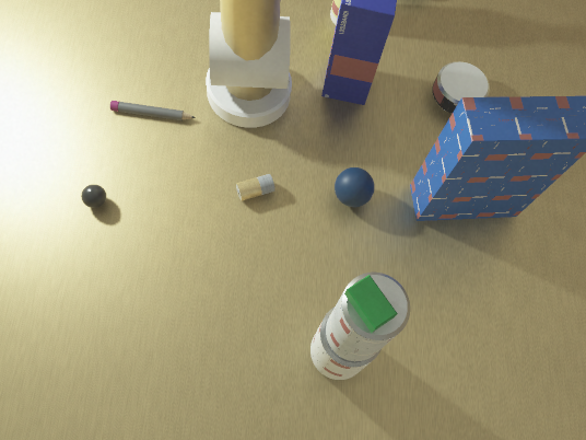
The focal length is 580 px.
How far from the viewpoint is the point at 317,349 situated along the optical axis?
0.68 m

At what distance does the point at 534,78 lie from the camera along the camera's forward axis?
37.70 inches

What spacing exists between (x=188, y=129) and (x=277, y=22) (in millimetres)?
223

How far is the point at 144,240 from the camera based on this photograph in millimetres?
789

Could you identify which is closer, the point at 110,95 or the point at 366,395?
the point at 366,395

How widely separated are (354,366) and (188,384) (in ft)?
0.72

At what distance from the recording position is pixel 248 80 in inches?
31.00

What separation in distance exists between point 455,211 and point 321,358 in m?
0.30

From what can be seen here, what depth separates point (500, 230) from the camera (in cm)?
83.9

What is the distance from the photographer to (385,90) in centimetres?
92.2

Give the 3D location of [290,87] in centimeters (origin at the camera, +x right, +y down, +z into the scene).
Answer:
(-0.4, -20.0, 86.8)

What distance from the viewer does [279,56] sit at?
76.5 cm

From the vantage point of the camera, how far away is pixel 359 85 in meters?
0.86

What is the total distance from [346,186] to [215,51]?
9.74 inches

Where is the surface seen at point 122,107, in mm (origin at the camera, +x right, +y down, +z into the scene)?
(-248, -164, 853)

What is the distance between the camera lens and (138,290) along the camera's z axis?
76.1 centimetres

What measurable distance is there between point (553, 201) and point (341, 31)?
1.355 feet

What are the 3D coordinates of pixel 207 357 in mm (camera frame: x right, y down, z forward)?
(-109, 174, 733)

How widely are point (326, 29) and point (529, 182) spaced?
430 millimetres
